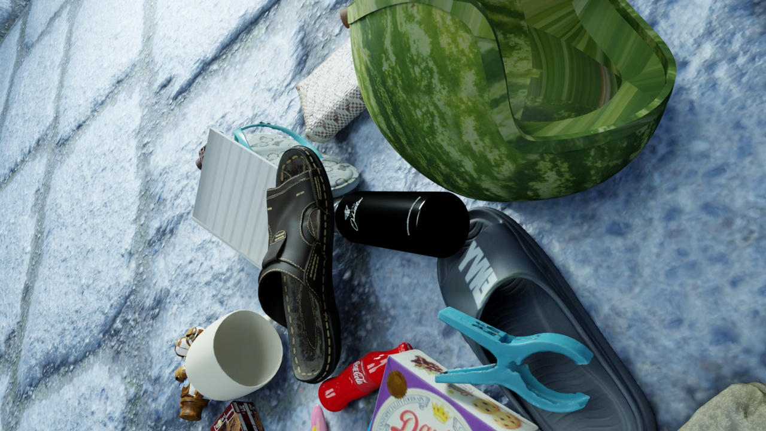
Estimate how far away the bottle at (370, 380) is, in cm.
58.0
